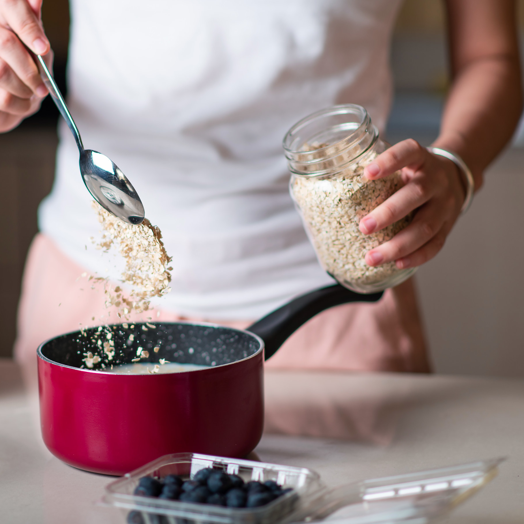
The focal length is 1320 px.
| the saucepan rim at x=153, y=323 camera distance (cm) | 101.3 |
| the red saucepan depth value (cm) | 90.1 |
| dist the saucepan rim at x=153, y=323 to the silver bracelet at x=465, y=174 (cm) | 29.7 |
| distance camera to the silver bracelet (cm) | 110.3 |
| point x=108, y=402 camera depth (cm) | 90.4 |
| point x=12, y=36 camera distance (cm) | 100.6 |
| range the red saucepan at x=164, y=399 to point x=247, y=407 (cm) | 6.7 |
